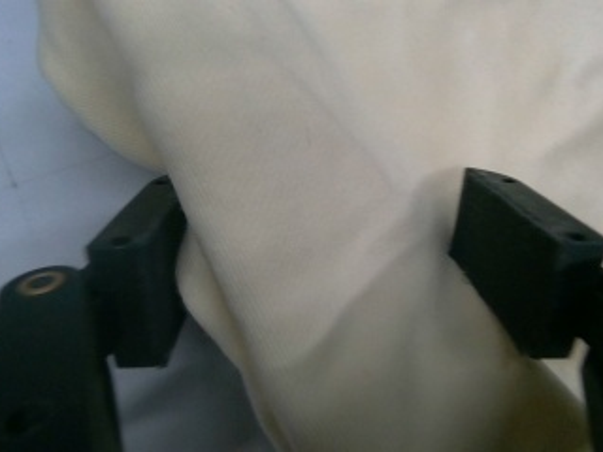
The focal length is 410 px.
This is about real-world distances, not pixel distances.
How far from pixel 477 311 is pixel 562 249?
0.073ft

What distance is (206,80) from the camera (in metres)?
0.068

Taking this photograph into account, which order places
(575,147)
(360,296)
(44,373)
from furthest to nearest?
(575,147)
(360,296)
(44,373)

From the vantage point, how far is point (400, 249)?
0.251ft

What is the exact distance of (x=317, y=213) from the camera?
0.071 metres

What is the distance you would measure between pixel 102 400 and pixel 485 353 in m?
0.064

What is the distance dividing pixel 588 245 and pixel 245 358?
5.8cm

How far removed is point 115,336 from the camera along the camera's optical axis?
67 millimetres

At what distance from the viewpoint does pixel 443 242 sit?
0.085 meters

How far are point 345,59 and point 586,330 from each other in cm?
6.8

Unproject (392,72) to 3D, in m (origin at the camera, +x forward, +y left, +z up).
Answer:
(0.089, -0.020, 0.034)

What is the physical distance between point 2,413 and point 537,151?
107mm

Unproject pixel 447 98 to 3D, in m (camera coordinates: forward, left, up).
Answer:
(0.091, -0.033, 0.029)

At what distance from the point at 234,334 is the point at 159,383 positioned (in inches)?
1.38

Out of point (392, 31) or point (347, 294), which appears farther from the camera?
point (392, 31)

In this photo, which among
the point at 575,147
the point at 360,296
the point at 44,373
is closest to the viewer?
the point at 44,373

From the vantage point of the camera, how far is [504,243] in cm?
7.3

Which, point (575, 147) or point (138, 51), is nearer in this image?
point (138, 51)

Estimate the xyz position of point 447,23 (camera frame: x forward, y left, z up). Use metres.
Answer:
(0.094, -0.034, 0.047)

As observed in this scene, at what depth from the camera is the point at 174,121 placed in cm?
6.7

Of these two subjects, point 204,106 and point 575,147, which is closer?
point 204,106

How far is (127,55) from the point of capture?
0.226ft

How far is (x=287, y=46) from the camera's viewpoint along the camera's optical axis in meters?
0.076
